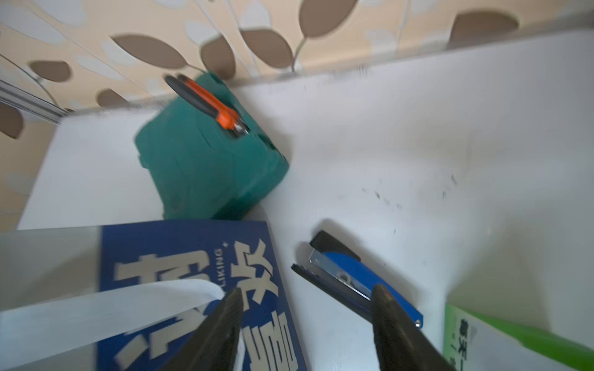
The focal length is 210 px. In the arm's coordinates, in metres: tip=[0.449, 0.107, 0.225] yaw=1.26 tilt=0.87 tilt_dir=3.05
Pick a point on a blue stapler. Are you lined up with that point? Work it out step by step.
Blue stapler: at (335, 269)
Spot straight below the gripper: (338, 281)
Gap right in the image ≈ -0.004 m
Gap up in the image ≈ 0.012 m
Image right, in the arm's axes = (cos(yaw), sin(yaw)) = (cos(1.26), sin(1.26)) = (0.306, 0.952)
Image up, in the arm's axes = (-sin(yaw), cos(yaw)) = (-0.952, 0.306)
Move = gap right × image right + gap up × image up = -0.004 × (0.306, 0.952) + 0.012 × (-0.952, 0.306) = (-0.013, 0.000) m
New position = tip + move = (0.449, 0.107) + (-0.013, 0.000) = (0.436, 0.107) m
Length of the move = √((-0.013)² + 0.000²) = 0.013 m
Lined up (within 0.02 m)? 0.013 < 0.02, so yes
